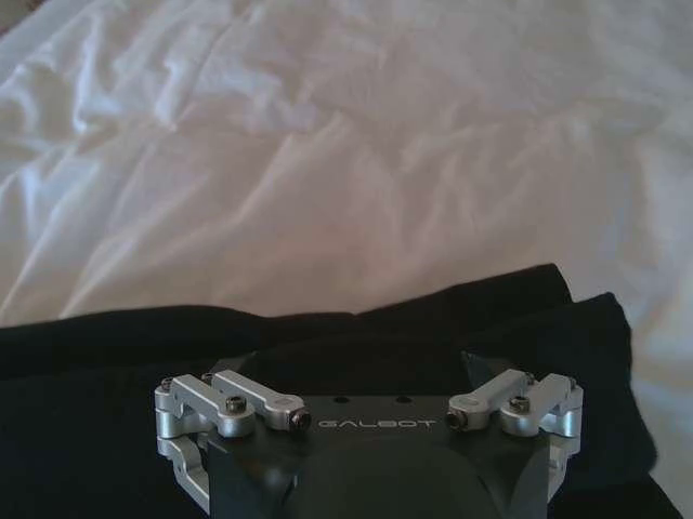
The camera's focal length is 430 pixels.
Tell me whether the point at (26, 258) is closer to the camera than the point at (155, 322). -> no
Please tell me the depth of the dark cloth at (326, 358) as seen from the camera. Round it. -> 21 cm
The point at (360, 291) nearer to the lens than the point at (625, 498)? -> no
the depth at the point at (481, 273)? Round it. -> 28 cm
How far back from the lens is the point at (183, 85)? Round it. -> 43 cm
